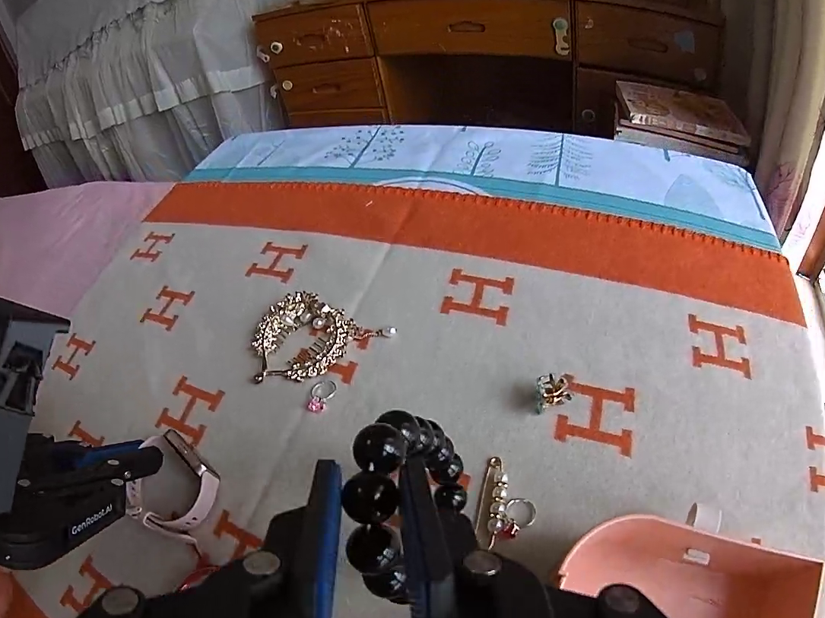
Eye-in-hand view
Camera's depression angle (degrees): 47
